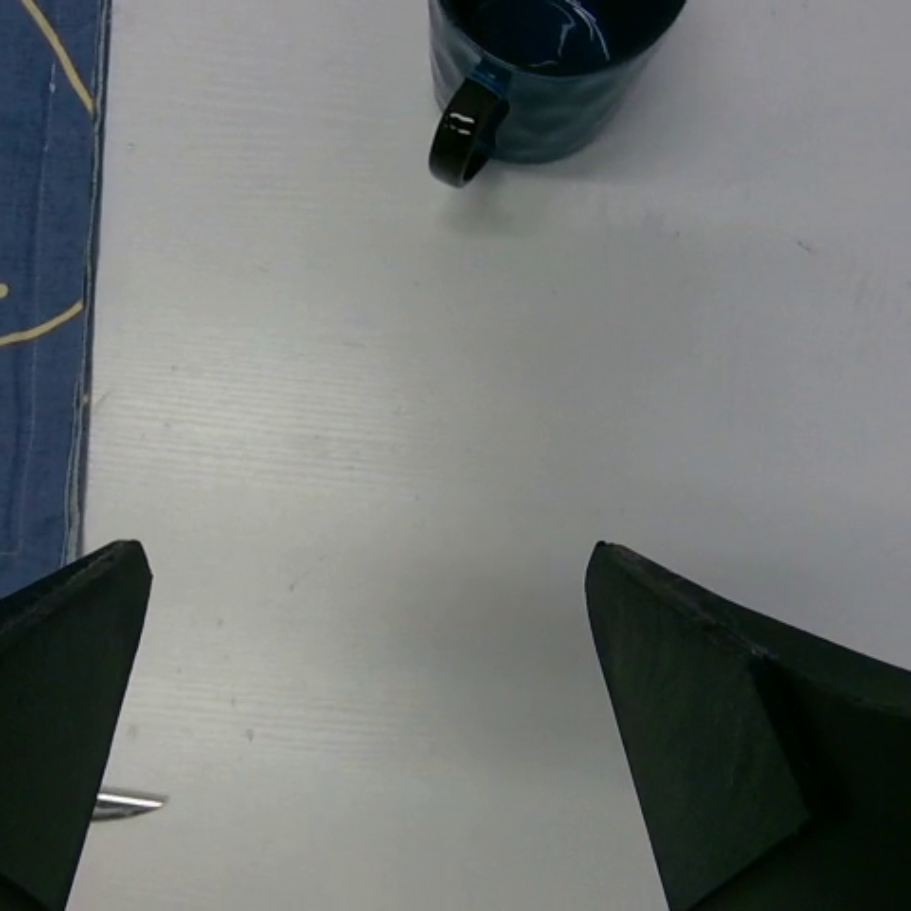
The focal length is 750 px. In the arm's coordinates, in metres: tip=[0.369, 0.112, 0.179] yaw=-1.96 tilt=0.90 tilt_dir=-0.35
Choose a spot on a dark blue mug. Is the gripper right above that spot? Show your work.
Dark blue mug: pixel (534, 74)
Going straight down, the gripper lands at: (391, 519)
Gap right in the image ≈ 0.051 m
Gap up in the image ≈ 0.148 m
Image right, in the arm's axes = (cos(yaw), sin(yaw)) = (cos(-1.96), sin(-1.96)) = (-0.379, -0.925)
Image up, in the arm's axes = (-sin(yaw), cos(yaw)) = (0.925, -0.379)
Move = gap right × image right + gap up × image up = 0.051 × (-0.379, -0.925) + 0.148 × (0.925, -0.379) = (0.118, -0.103) m
New position = tip + move = (0.369, 0.112) + (0.118, -0.103) = (0.487, 0.009) m
Length of the move = √(0.118² + (-0.103)²) = 0.157 m
Lined up (within 0.02 m)? 0.157 ≥ 0.02, so no
